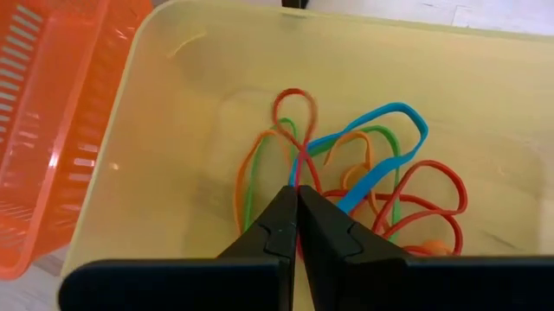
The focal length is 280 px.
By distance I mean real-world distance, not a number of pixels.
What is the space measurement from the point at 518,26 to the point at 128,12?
0.203 metres

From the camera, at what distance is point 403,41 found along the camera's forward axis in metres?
0.154

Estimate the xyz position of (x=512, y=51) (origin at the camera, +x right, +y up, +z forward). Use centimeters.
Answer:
(12.1, 5.3, 14.3)

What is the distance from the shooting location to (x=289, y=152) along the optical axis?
155mm

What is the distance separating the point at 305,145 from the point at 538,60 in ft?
0.408

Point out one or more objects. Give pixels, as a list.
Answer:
- yellow tray (173, 52)

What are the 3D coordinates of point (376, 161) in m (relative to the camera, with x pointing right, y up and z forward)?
(0.052, -0.003, 0.145)

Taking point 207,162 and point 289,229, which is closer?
point 289,229

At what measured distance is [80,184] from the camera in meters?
0.128

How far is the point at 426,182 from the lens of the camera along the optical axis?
140mm

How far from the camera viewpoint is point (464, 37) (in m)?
0.149

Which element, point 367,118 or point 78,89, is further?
point 367,118

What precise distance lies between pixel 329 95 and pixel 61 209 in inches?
5.41

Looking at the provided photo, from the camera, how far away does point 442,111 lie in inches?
5.70

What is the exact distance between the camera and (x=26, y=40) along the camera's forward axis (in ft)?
0.604

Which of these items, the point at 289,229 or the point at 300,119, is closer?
the point at 289,229

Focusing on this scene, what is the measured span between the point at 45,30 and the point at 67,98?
54mm

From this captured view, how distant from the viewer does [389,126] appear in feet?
0.485
